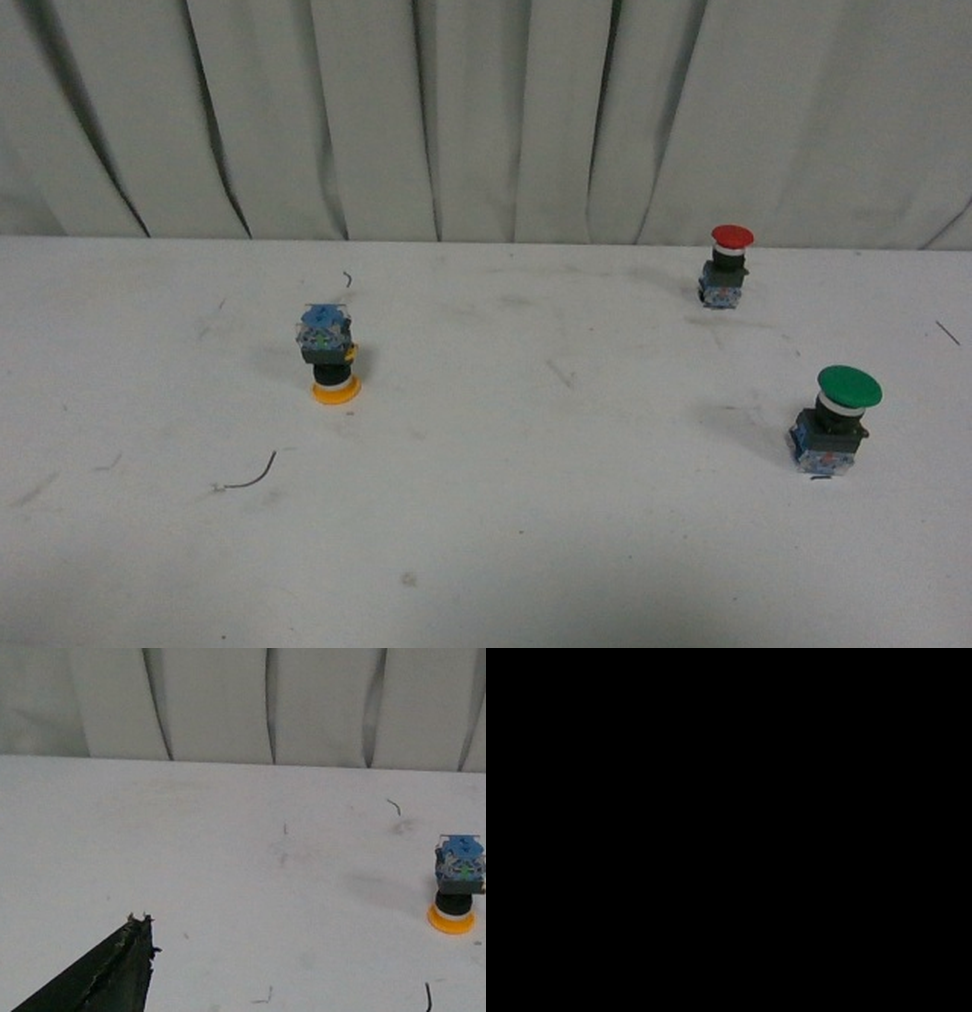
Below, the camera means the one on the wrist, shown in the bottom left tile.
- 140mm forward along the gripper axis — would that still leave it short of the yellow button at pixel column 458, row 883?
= Yes
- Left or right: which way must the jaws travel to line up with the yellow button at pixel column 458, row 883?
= right
